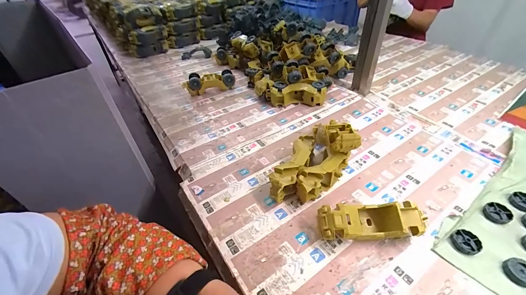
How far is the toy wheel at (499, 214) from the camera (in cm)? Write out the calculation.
Edges: (483, 206), (511, 220)
Actual span ≈ 5.6 cm
Span in pixels = sqrt((511 - 483)^2 + (220 - 206)^2) = 31 px
Focal length ≈ 240 px
Depth = focal length * actual span / span in pixels = 240 * 5.6 / 31 = 43.4 cm
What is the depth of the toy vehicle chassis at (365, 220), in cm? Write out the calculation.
Edges: (317, 222), (428, 218)
Actual span ≈ 18.3 cm
Span in pixels = sqrt((428 - 317)^2 + (222 - 218)^2) = 111 px
Depth = focal length * actual span / span in pixels = 240 * 18.3 / 111 = 39.6 cm
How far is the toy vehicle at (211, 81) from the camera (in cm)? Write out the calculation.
Edges: (182, 85), (235, 78)
Actual span ≈ 18.3 cm
Span in pixels = sqrt((235 - 182)^2 + (85 - 78)^2) = 53 px
Depth = focal length * actual span / span in pixels = 240 * 18.3 / 53 = 82.9 cm
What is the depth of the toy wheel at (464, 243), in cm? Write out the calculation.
Edges: (450, 241), (481, 242)
Actual span ≈ 5.0 cm
Span in pixels = sqrt((481 - 450)^2 + (242 - 241)^2) = 31 px
Depth = focal length * actual span / span in pixels = 240 * 5.0 / 31 = 38.7 cm
